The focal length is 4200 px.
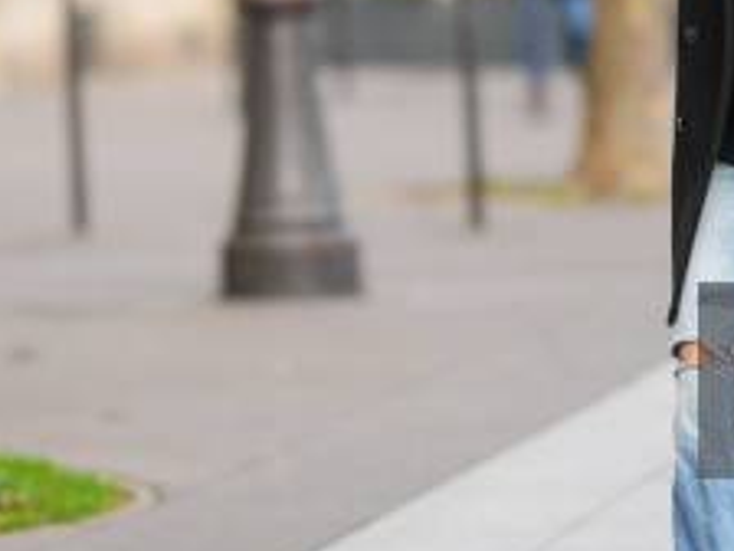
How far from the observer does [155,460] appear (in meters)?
10.6

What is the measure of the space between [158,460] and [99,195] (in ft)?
30.0

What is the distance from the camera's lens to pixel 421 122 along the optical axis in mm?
25442

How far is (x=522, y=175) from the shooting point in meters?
20.5

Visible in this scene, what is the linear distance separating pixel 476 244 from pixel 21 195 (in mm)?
3821

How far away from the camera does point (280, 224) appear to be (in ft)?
47.0

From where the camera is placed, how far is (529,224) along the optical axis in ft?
57.1

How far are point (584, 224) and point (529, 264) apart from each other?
170 cm

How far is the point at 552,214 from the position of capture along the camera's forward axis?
17.9m

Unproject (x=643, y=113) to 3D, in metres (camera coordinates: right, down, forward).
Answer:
(1.22, -0.71, 18.47)

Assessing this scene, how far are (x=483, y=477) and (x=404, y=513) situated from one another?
1.89 feet

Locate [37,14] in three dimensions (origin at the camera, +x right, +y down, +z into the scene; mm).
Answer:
(-2286, -1809, 29233)

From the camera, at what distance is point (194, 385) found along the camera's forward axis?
12086mm

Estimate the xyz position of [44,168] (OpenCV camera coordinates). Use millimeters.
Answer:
(-1648, -545, 21535)

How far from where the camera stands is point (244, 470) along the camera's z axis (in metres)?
10.3

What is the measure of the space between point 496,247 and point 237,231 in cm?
218

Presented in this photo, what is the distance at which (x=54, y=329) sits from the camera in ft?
44.9
